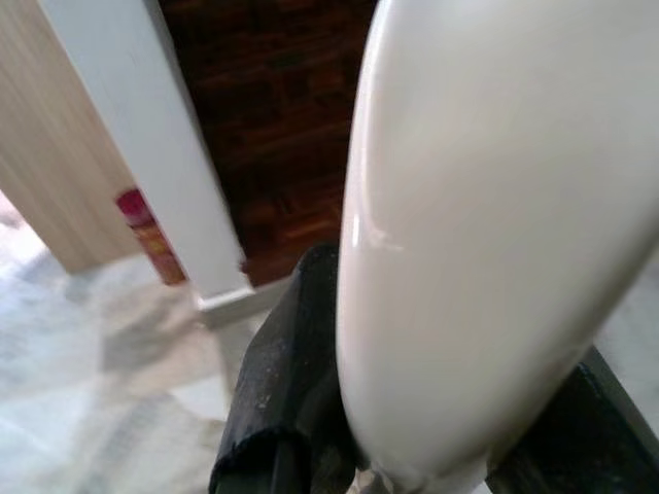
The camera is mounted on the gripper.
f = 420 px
The spot at pixel <174, 452> is at a depth of 869 mm.
Going straight from the spot at pixel <514, 202> to the spot at pixel <490, 271> covers 11 mm.
The spot at pixel <90, 477> lies at roughly 857 mm from the camera.
The distance between the lens and the spot at pixel <535, 44> is 60 mm.
The spot at pixel <514, 202> is at a depth of 61 mm.
In camera coordinates, the spot at pixel <450, 243> has a depth of 65 mm.
As far as I can tell, the spot at pixel <437, 288> is 66 mm from the camera.
The camera is separated from the spot at pixel <490, 271> by 63 mm.
